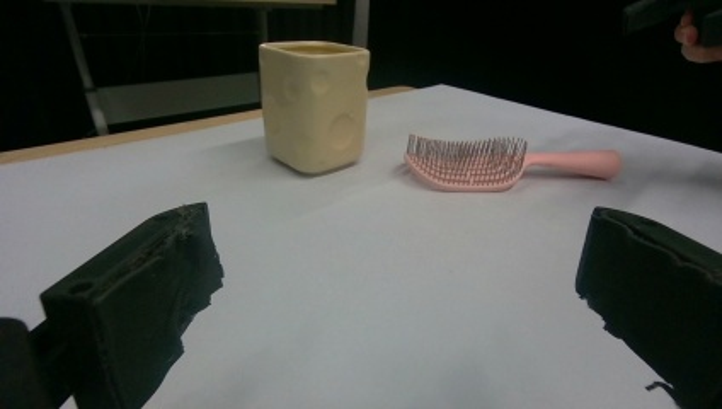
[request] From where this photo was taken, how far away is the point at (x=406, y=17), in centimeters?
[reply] 136.7 centimeters.
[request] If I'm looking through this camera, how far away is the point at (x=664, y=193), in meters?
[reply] 0.370 meters.
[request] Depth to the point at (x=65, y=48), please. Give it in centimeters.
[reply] 136.2 centimeters.
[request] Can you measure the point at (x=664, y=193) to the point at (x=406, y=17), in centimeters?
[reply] 121.6 centimeters.
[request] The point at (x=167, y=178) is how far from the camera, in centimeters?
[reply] 33.7 centimeters.
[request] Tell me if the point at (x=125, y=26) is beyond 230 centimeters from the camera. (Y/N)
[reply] N.
